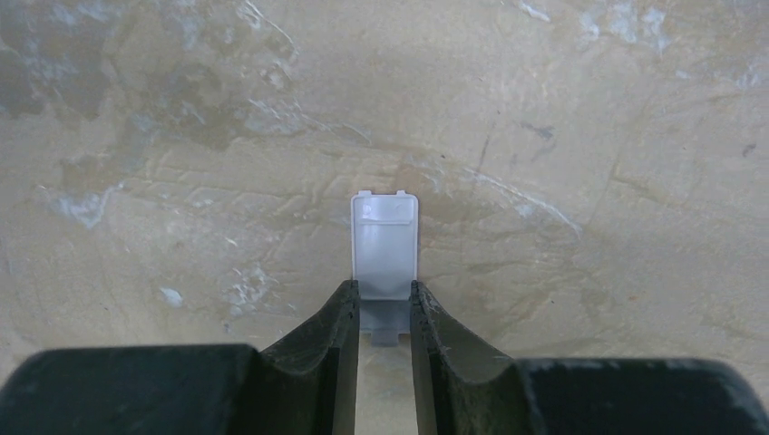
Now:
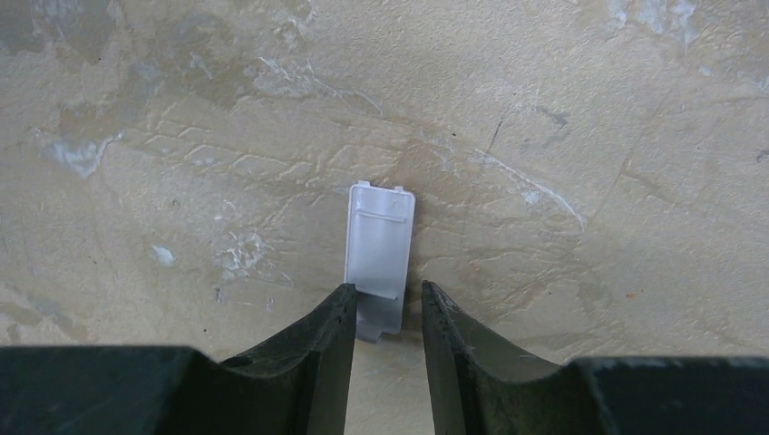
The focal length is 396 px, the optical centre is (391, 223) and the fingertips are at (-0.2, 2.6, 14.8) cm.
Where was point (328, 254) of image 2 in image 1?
[331, 282]
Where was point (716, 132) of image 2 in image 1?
[700, 132]
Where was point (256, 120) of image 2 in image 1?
[250, 159]
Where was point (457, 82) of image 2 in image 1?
[441, 107]
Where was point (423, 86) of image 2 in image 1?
[408, 113]
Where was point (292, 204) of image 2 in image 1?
[292, 236]
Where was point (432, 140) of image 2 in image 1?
[422, 164]
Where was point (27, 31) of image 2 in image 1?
[26, 95]
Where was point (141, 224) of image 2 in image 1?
[148, 268]
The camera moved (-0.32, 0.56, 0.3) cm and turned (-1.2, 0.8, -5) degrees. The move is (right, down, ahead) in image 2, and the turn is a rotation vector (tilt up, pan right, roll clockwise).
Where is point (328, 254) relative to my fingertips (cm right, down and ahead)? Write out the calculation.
Same point in image 1: (331, 282)
Lens distortion: small
Corrected for the turn = (331, 282) rotated by (1.2, -0.8, 5) degrees = (321, 268)
Disparity in y = 268 - 254 = 14 px
Pixels from centre = 268 - 223 = 45 px
Depth = (focal length * move down - pixels from centre * move ahead) / disparity = (396 * 0.56 - 45 * 0.3) / 14 = (221.76 - 13.5) / 14 = 208.26 / 14 = 14.9 cm
Right of the camera = (x - centre x) * depth / focal length = (328 - 391) * 14.9 / 396 = -2.4 cm
Down from the camera = (y - centre y) * depth / focal length = (254 - 223) * 14.9 / 396 = 1.2 cm
From the fingertips = (right, down, depth) - fingertips = (-2.4, 1.2, 14.9) - (-0.2, 2.6, 14.8) = (-2.2, -1.4, 0.1) cm
Between the fingers? maybe
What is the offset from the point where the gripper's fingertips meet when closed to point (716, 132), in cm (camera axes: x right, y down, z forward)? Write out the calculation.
Same point in image 1: (700, 132)
Lens distortion: small
Corrected for the turn = (700, 132) rotated by (1.2, -0.8, 5) degrees = (700, 151)
Disparity in y = 151 - 132 = 19 px
Pixels from centre = 151 - 223 = -72 px
Depth = (focal length * move down - pixels from centre * move ahead) / disparity = (396 * 0.56 - (-72) * 0.3) / 19 = (221.76 - (-21.6)) / 19 = 243.36 / 19 = 12.8 cm
Right of the camera: about 10.7 cm
Down from the camera: about -3.0 cm
From the fingertips = (right, down, depth) - fingertips = (10.7, -3.0, 12.8) - (-0.2, 2.6, 14.8) = (10.9, -5.6, -2.0) cm
Between the fingers? no
